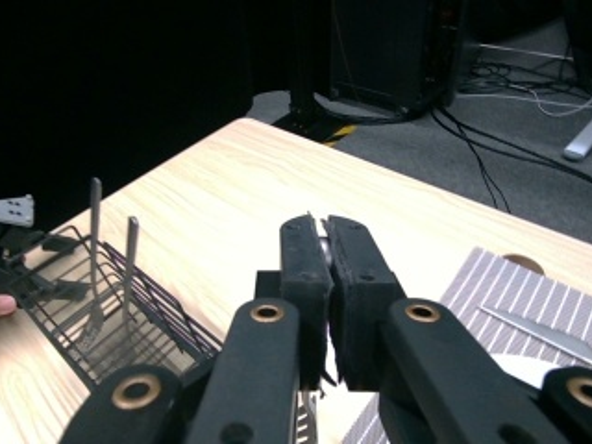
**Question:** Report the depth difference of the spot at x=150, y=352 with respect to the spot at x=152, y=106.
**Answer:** Roughly -0.93 m

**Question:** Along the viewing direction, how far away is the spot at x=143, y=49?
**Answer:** Roughly 1.25 m

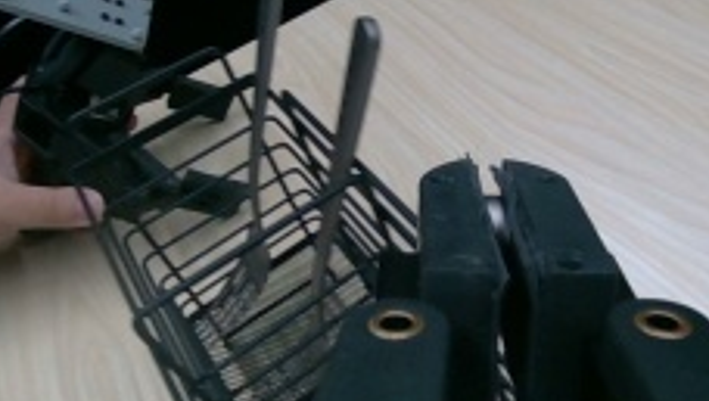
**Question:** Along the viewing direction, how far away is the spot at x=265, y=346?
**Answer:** Roughly 0.34 m

